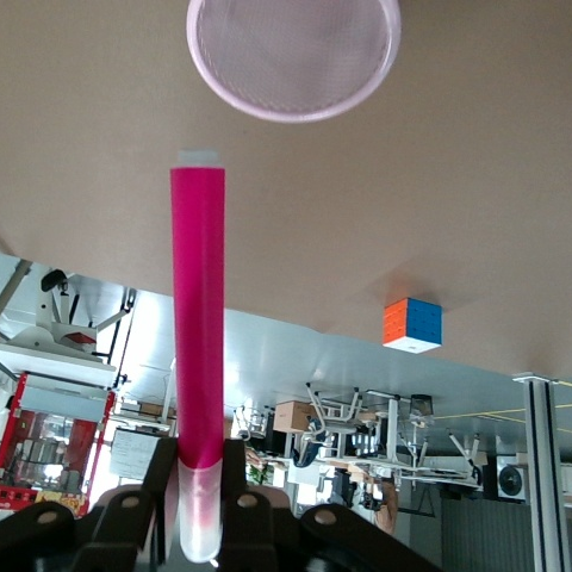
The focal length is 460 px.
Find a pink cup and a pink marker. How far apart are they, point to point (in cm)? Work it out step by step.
Pink cup: pixel (293, 57), depth ≈ 24.1 cm
Pink marker: pixel (199, 323), depth ≈ 12.3 cm
Offset in the image plane ≈ 13.8 cm
Depth offset = 24.1 − 12.3 = 11.8 cm
Straight-line distance = √(offset in the image plane² + depth offset²) = √(13.8² + 11.8²) = 18.2 cm
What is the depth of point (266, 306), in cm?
78.5
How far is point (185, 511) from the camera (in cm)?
15.2
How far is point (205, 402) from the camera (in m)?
0.134
